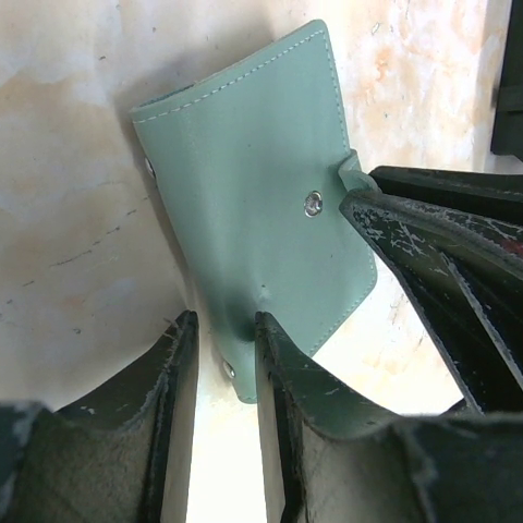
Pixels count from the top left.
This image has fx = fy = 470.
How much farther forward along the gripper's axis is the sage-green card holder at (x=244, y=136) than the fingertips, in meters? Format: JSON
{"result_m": 0.028}
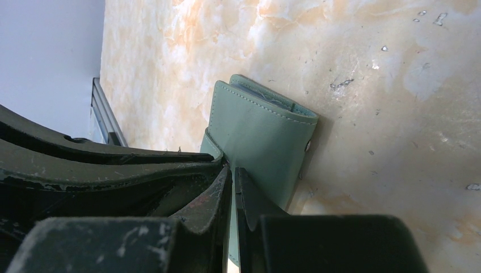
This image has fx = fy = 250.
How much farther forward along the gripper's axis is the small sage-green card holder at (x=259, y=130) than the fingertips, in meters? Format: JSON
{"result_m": 0.011}
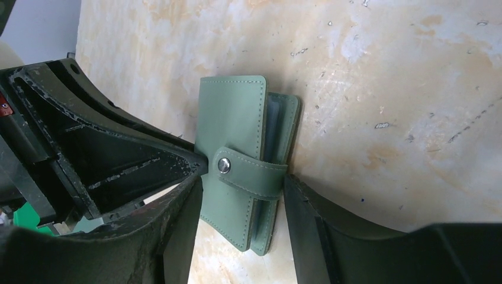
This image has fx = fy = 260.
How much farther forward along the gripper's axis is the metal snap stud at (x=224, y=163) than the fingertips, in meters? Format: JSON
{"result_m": 0.013}
